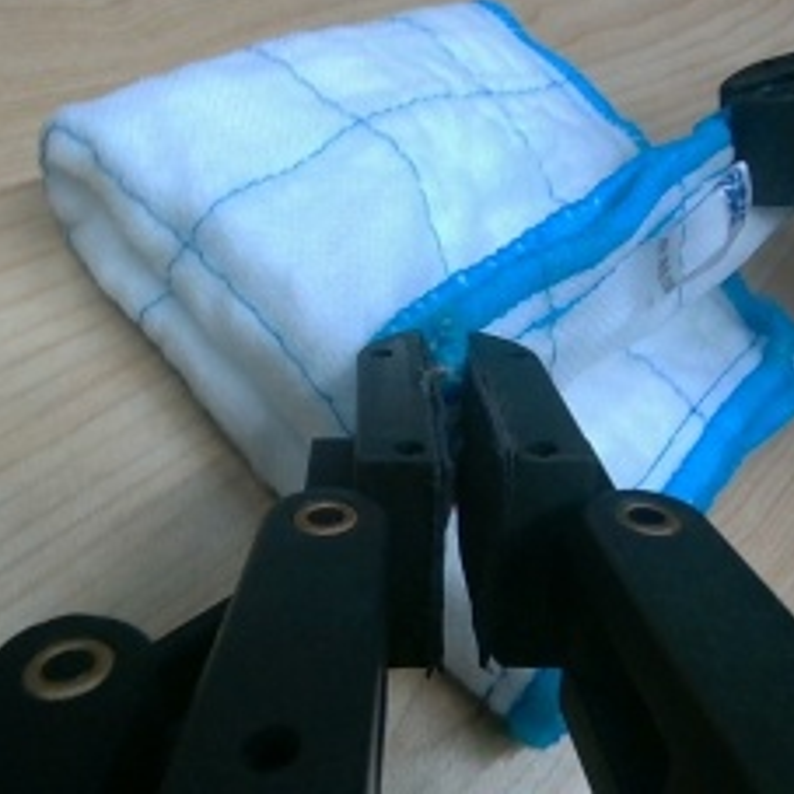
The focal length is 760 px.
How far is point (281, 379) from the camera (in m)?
0.113
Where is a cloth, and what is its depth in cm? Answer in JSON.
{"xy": [372, 180], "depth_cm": 13.8}
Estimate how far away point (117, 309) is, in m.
0.144
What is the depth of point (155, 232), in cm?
13.0
